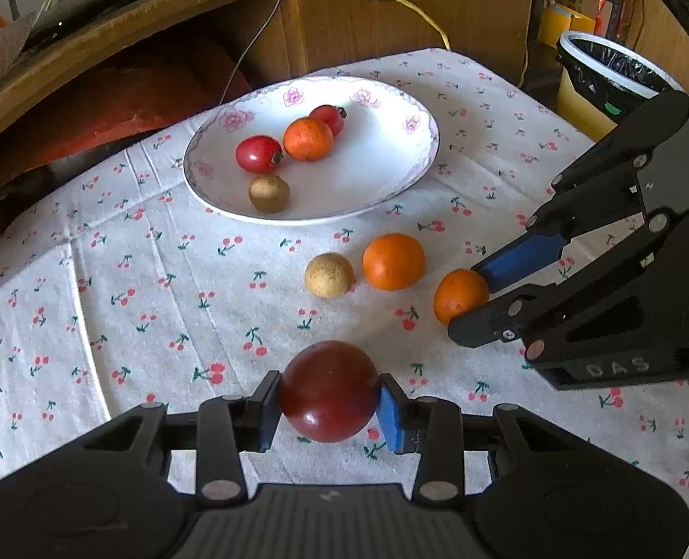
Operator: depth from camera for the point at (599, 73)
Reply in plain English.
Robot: 40.1 cm from the camera.
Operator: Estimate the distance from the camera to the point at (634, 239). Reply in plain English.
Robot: It's roughly 8.7 cm from the lens.
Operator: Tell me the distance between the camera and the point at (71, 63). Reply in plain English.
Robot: Close to 17.8 cm.
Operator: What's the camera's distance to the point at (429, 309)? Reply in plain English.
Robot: 19.8 cm or so.
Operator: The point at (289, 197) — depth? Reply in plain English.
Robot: It's roughly 23.3 cm from the lens.
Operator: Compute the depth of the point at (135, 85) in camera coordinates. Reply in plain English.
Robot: It's roughly 29.8 cm from the lens.
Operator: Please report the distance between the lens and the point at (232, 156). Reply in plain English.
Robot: Roughly 26.7 cm from the viewpoint.
